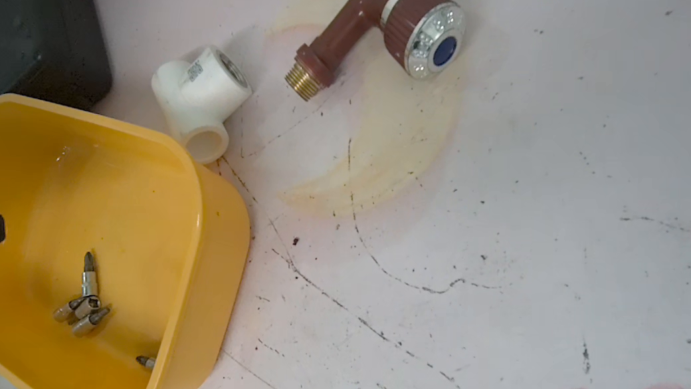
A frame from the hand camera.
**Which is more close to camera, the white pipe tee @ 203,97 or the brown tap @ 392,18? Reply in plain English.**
When the white pipe tee @ 203,97 and the brown tap @ 392,18 are compared by distance to the camera, the closer is the brown tap.

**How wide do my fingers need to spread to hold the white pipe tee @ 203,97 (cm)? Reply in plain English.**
The width of the white pipe tee @ 203,97 is 5.8 centimeters.

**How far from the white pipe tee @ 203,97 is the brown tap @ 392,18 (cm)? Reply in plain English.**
A straight line from the brown tap @ 392,18 to the white pipe tee @ 203,97 would be 12.6 centimeters long.

